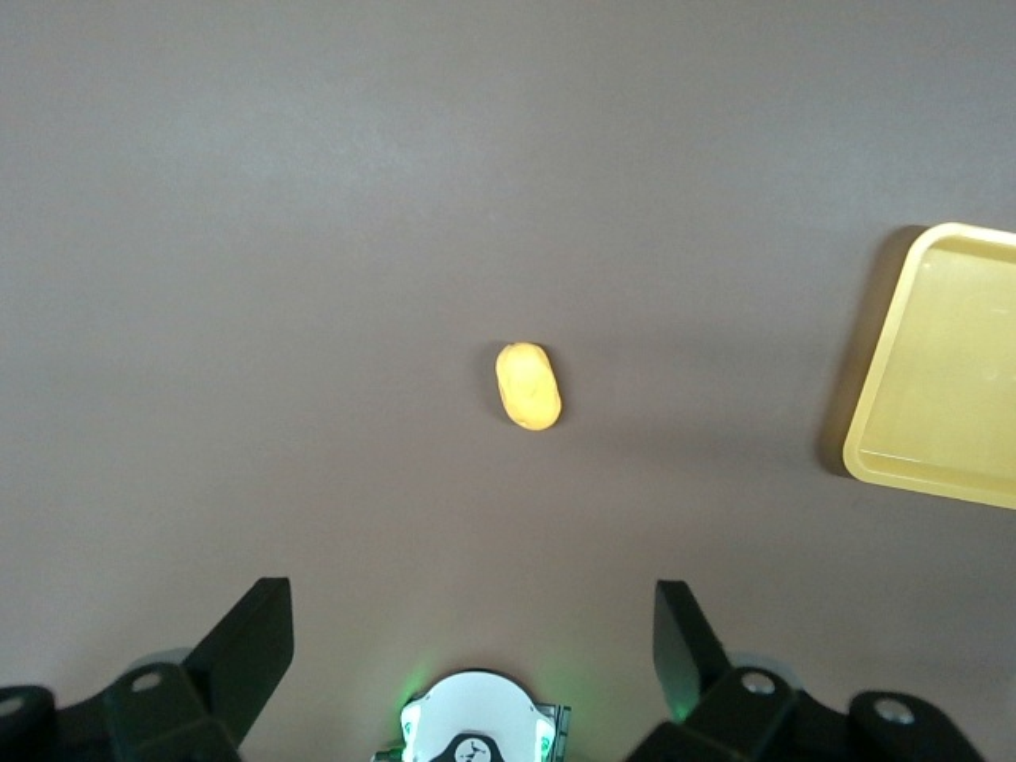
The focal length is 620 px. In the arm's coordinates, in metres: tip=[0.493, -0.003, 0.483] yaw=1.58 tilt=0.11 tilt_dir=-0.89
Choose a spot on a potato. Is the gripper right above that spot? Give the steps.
Potato: pixel (527, 386)
Going straight down, the gripper lands at: (540, 385)
Offset right in the image ≈ -0.011 m
Offset up in the image ≈ -0.002 m
Image right, in the arm's axes = (cos(yaw), sin(yaw)) = (cos(1.58), sin(1.58)) = (-0.009, 1.000)
Image up, in the arm's axes = (-sin(yaw), cos(yaw)) = (-1.000, -0.009)
Move = offset right * image right + offset up * image up = -0.011 * (-0.009, 1.000) + (-0.002) * (-1.000, -0.009) = (0.002, -0.011) m
Goal = tip + move = (0.493, -0.003) + (0.002, -0.011) = (0.495, -0.014) m
Length of the move = sqrt(0.002^2 + (-0.011)^2) = 0.011 m
Lined up (within 0.02 m)? 0.011 < 0.02, so yes
